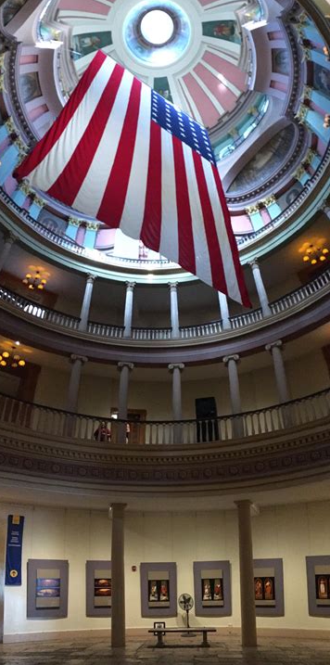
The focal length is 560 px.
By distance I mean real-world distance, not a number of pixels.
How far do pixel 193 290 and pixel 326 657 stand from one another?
12.9 meters

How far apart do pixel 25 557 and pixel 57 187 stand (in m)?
12.7

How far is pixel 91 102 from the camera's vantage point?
11428 mm

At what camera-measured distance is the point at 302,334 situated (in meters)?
17.8

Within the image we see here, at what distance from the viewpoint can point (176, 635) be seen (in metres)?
17.7

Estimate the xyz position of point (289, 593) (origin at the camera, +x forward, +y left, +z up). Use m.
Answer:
(17.96, -3.87, -8.05)

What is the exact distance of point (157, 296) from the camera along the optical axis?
22062 mm

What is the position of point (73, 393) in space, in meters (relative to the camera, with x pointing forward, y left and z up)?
(17.68, 2.87, -1.90)

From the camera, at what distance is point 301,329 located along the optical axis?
17.6 metres

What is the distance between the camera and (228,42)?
2336 cm

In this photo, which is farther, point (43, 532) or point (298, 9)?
point (43, 532)

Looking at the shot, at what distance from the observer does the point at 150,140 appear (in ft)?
37.5

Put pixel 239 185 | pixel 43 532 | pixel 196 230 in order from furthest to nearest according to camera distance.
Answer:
pixel 239 185 → pixel 43 532 → pixel 196 230

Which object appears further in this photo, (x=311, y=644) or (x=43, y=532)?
(x=43, y=532)

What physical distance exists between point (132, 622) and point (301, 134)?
17.5 m

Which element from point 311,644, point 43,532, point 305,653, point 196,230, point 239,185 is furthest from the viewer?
point 239,185

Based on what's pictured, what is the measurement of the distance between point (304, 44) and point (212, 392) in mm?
12584

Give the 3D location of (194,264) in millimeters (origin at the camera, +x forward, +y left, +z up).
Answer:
(10287, -543, 1263)

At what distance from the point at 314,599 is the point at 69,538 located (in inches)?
310

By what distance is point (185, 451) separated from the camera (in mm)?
16757

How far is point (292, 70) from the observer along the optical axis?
18.1 meters

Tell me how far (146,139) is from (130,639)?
14544 mm

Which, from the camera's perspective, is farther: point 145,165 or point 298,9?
point 298,9
